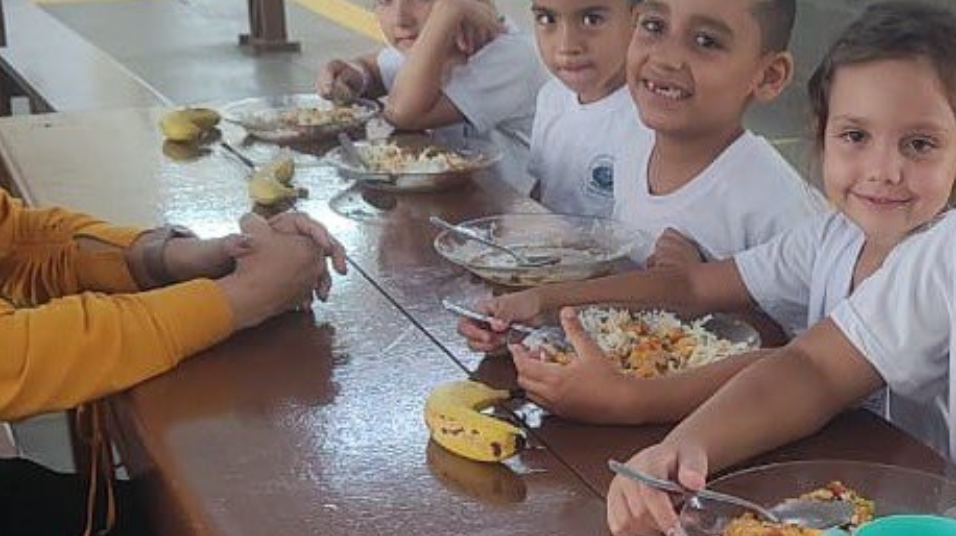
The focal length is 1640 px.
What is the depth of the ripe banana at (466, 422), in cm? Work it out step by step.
Endpoints: (424, 426), (519, 426)
Real span ~ 9.0 cm
Span in the image = 519 - 424 = 95 px
Distance from the camera = focal length * real span / span in the image = 1640 * 9.0 / 95 = 155.4 cm
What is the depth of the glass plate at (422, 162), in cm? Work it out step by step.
Endpoints: (331, 154), (489, 167)
Real span ~ 26.1 cm
Span in the image = sqrt((489 - 331)**2 + (167 - 154)**2) = 159 px
Distance from the camera = focal length * real span / span in the image = 1640 * 26.1 / 159 = 269.2 cm
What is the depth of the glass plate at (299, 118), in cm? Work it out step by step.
Endpoints: (241, 135), (374, 112)
Real span ~ 25.9 cm
Span in the image = sqrt((374 - 241)**2 + (135 - 112)**2) = 135 px
Distance from the camera = focal length * real span / span in the image = 1640 * 25.9 / 135 = 314.6 cm
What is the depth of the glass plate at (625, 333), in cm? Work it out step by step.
Endpoints: (517, 332), (762, 340)
Real span ~ 28.8 cm
Span in the image = sqrt((762 - 517)**2 + (340 - 332)**2) = 245 px
Distance from the camera = focal length * real span / span in the image = 1640 * 28.8 / 245 = 192.8 cm
